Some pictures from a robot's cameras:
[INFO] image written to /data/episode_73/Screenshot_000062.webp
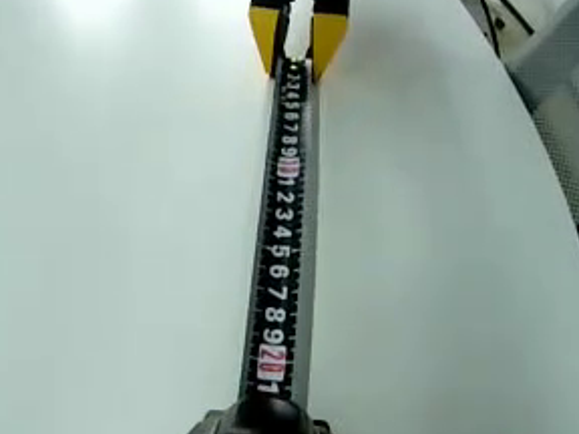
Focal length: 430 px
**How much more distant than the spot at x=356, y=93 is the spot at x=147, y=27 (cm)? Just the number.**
6.3

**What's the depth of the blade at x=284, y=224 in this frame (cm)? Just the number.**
20.5

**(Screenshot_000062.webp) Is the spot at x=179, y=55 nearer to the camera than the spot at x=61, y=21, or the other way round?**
spot at x=179, y=55

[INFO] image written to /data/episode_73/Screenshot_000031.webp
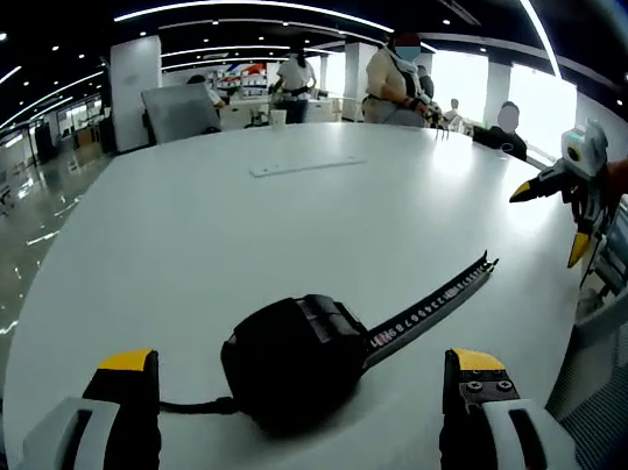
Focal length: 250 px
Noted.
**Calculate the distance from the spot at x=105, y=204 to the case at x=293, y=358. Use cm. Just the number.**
55.2

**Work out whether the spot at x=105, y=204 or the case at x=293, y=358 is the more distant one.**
spot at x=105, y=204

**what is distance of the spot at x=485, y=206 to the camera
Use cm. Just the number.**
46.4

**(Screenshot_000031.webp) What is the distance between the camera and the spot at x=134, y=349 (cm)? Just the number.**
16.2

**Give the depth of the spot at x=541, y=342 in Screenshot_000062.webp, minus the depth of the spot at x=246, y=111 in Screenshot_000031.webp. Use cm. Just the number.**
-246.9

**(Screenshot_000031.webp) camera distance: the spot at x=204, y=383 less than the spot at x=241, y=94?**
Yes

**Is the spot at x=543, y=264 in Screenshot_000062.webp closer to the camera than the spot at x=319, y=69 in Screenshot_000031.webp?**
Yes

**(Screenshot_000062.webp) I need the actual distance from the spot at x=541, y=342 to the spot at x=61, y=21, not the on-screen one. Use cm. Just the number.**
49.3

